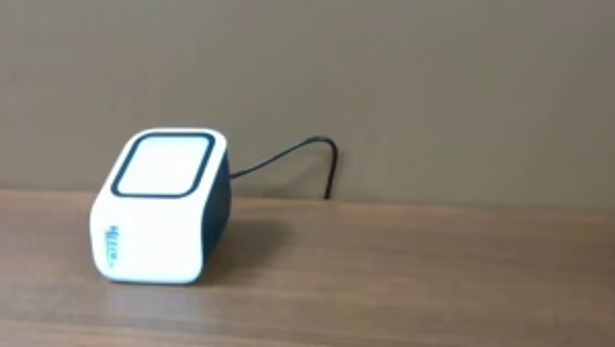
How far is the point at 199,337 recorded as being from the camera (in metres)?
0.44

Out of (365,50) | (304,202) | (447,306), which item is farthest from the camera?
(304,202)

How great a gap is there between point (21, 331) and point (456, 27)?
411mm

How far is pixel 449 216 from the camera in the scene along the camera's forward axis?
593 mm

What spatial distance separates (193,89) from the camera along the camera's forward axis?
639mm

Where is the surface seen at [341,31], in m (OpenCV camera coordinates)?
(0.030, -0.122, 0.587)

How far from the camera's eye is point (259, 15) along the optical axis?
23.58 inches

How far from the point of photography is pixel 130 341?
1.455ft

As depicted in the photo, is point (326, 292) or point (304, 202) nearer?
point (326, 292)

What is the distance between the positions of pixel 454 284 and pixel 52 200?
1.372ft

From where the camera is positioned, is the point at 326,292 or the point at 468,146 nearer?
the point at 326,292

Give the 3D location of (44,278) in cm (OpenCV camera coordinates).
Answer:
(-20.9, 8.4, 53.4)

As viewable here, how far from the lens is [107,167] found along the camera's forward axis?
2.273 ft

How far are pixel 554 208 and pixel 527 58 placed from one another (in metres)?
0.14

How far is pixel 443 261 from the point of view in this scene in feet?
1.70

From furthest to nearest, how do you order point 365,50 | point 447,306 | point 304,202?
point 304,202
point 365,50
point 447,306

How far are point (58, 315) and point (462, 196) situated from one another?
1.183 feet

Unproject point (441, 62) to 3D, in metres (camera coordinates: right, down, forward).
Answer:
(0.117, -0.095, 0.577)

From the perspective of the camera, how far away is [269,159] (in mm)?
647

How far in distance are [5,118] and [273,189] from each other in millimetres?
288

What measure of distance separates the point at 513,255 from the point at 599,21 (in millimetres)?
202

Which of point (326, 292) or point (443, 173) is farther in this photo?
point (443, 173)

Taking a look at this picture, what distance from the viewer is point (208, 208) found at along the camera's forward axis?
1.673ft
